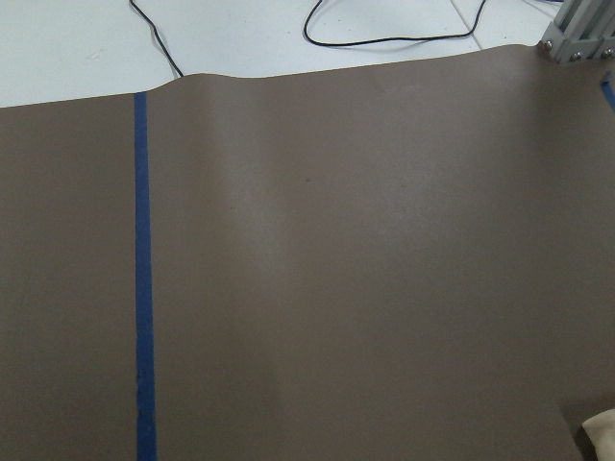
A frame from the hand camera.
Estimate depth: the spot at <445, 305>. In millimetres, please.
~285 millimetres
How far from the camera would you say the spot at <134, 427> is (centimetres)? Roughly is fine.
~24 centimetres
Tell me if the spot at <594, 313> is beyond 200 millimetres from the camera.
yes
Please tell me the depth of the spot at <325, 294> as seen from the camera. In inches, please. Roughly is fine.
~11 inches
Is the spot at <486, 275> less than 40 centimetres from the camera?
yes
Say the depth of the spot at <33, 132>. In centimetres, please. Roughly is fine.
~35 centimetres
